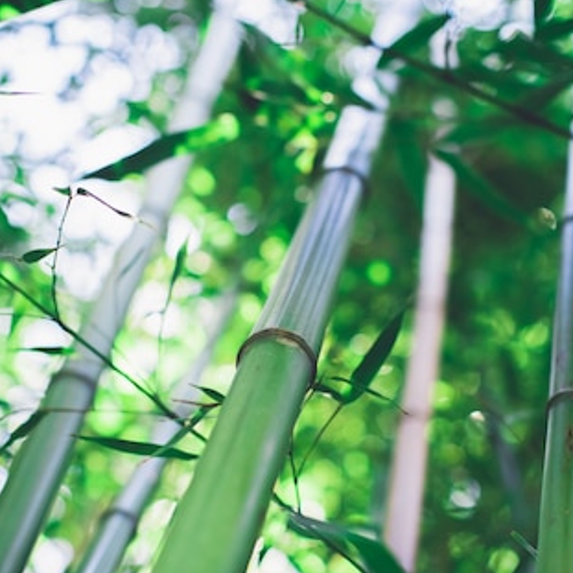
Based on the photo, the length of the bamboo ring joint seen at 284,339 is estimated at five centimetres.
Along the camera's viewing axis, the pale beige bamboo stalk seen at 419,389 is one hundred fifty-five centimetres out.
